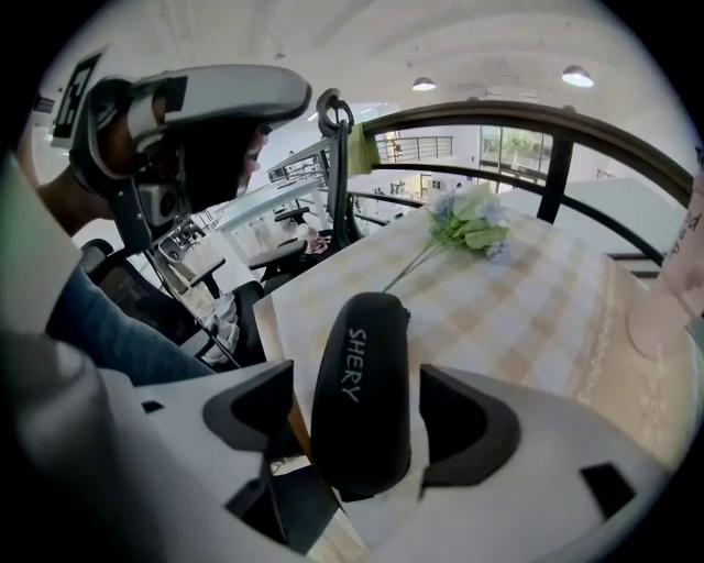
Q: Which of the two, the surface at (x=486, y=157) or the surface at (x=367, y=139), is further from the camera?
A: The surface at (x=486, y=157)
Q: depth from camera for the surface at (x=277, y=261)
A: 55.6 centimeters
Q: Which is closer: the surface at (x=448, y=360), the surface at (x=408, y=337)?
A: The surface at (x=448, y=360)
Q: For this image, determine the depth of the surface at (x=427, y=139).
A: 446.6 centimeters
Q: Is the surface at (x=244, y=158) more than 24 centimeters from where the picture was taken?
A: No
